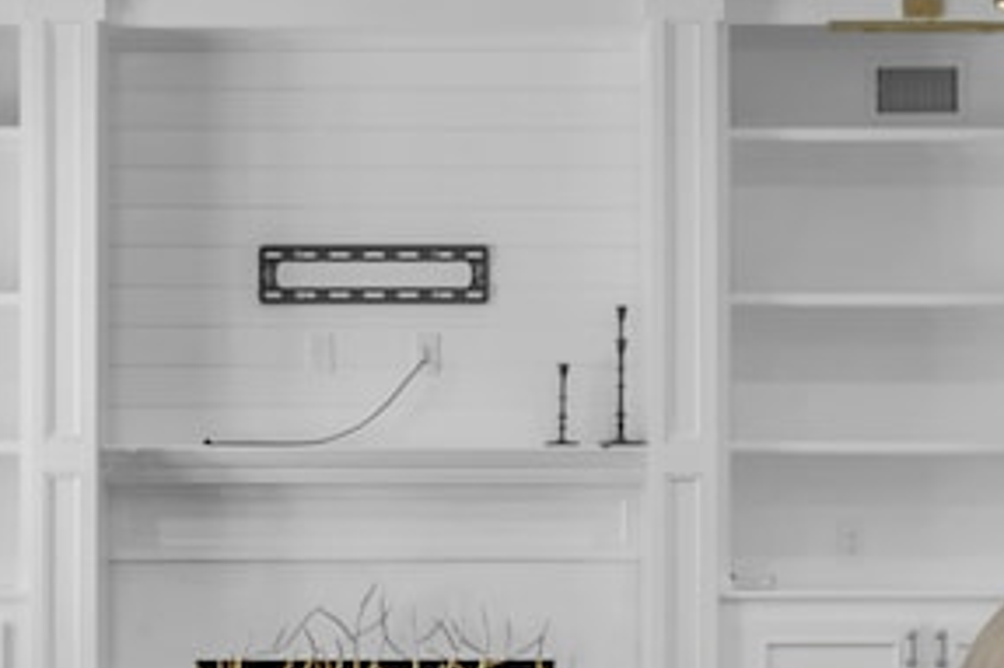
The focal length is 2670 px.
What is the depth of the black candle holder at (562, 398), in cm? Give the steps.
Edge pixels: (563, 360), (563, 447)
Real size ≈ 25.2 cm
Size in pixels = 447 - 360 = 87 px
Distance from the camera = focal length · real size / size in pixels = 2670 · 25.2 / 87 = 773.4 cm
